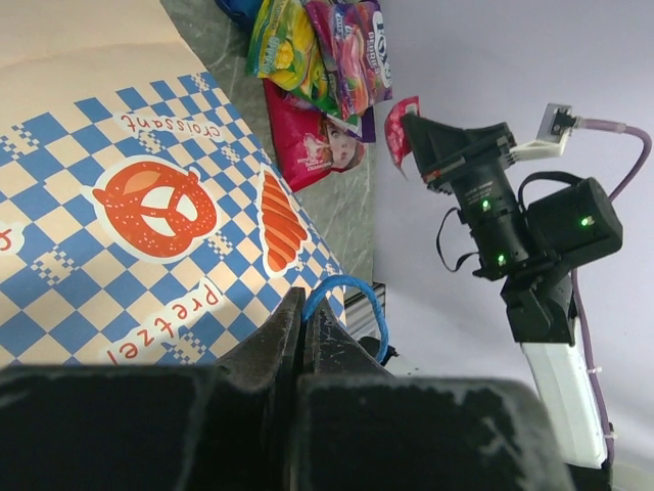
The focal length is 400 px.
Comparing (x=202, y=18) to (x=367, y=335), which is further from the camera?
(x=367, y=335)

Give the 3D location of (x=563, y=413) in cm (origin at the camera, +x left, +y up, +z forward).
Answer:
(-26.9, -18.7, 44.8)

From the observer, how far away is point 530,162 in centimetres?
71.8

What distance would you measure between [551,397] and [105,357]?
46.9cm

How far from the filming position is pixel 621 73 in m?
0.623

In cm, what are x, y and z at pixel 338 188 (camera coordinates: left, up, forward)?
(-2.3, 10.8, 72.8)

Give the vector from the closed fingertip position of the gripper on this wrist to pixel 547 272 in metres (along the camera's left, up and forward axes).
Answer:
(-0.222, -0.006, 0.251)

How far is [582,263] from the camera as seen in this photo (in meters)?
0.385

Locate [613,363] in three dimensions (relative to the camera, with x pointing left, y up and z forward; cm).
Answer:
(-53.6, -21.5, 73.8)

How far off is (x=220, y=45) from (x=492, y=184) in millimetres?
351

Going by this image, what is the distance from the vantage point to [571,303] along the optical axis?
42.4 centimetres

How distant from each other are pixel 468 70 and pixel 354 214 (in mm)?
344

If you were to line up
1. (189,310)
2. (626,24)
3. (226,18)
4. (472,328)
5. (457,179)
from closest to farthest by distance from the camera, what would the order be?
1. (189,310)
2. (457,179)
3. (226,18)
4. (626,24)
5. (472,328)

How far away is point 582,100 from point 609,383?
52.1 centimetres

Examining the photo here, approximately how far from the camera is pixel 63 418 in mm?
32

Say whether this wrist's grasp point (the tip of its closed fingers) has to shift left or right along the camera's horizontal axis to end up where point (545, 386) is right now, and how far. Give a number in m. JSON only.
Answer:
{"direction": "right", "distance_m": 0.246}

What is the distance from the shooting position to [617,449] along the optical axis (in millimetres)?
782

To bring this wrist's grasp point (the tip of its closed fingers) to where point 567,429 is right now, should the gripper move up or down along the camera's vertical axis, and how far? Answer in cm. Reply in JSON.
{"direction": "down", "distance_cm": 18.8}

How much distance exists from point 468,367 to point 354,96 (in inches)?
26.04

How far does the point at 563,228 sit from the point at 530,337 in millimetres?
123

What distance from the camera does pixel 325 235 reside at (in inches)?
28.06

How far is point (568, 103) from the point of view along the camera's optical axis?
669mm

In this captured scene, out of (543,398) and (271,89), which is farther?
(271,89)

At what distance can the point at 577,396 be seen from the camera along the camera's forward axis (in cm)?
43.4

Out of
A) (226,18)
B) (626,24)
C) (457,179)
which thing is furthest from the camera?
(626,24)

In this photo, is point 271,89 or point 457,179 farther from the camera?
point 271,89

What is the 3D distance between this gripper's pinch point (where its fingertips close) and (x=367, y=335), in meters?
0.777
